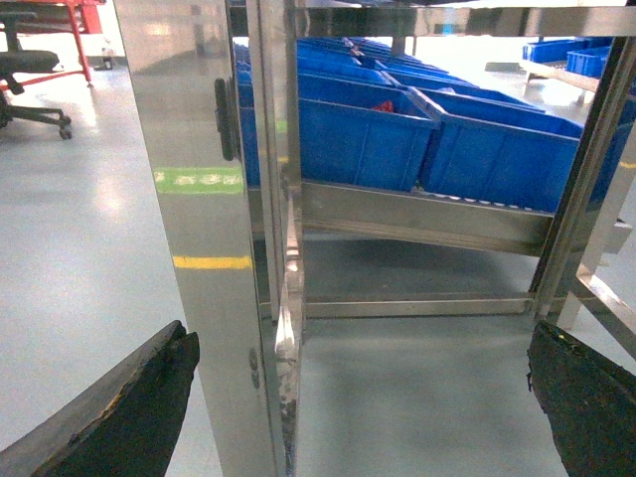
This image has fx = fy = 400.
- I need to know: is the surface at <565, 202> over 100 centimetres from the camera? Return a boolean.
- False
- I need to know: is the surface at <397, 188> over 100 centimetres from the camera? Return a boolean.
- False
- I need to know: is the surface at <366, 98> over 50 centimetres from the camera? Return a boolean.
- True
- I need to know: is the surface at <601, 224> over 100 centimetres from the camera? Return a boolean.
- False
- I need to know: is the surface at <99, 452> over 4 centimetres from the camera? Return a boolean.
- True
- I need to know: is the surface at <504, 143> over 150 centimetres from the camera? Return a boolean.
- False
